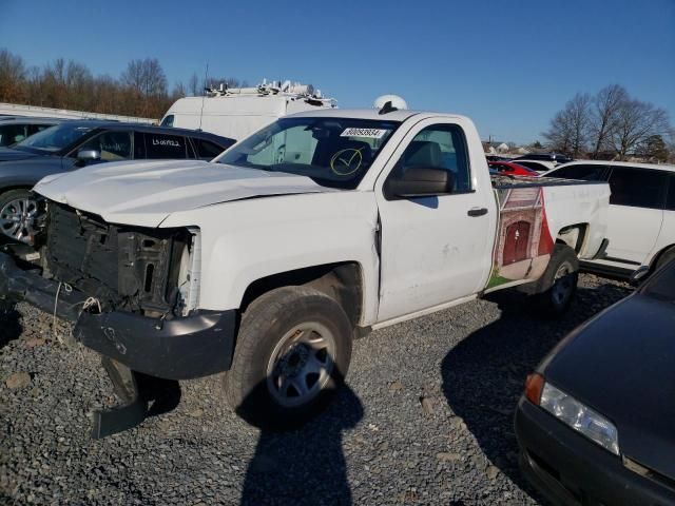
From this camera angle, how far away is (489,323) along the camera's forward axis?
5305 millimetres

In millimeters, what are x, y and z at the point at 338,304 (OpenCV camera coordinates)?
(3, 317, 3066)

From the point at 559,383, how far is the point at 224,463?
1.80m

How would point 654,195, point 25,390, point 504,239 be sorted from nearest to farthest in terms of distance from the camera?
1. point 25,390
2. point 504,239
3. point 654,195

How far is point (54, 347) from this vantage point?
376cm

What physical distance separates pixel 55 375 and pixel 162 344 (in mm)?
1546

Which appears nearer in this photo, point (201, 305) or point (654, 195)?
point (201, 305)

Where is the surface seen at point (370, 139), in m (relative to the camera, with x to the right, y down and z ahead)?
(0.24, -0.82, 3.59)

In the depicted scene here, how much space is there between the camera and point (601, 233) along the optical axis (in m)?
5.79

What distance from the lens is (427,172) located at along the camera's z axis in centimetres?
327

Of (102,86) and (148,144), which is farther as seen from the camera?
(102,86)

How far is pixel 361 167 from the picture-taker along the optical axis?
3.39 m

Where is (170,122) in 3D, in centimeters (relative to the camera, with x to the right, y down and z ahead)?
(-493, -384, 1462)

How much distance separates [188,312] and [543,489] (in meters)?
1.92

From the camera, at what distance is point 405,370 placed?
399 cm

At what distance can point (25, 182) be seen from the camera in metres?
5.75

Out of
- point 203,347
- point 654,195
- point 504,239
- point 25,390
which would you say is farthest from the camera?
point 654,195

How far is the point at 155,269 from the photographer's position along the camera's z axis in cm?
255

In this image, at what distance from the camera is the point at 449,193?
12.3 ft

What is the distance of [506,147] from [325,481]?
60.9 meters

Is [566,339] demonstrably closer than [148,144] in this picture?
Yes

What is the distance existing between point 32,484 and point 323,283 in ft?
6.20

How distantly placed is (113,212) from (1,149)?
522 cm
